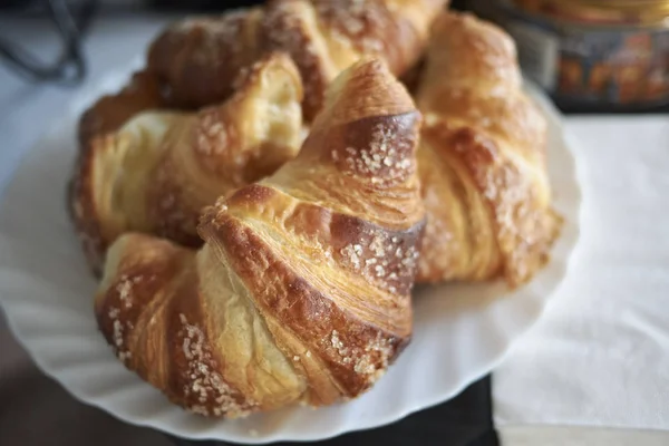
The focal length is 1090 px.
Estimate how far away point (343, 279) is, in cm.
31.5
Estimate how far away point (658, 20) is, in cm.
43.2
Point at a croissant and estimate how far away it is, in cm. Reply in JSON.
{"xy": [285, 271], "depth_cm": 30.3}
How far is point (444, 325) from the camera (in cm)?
35.3
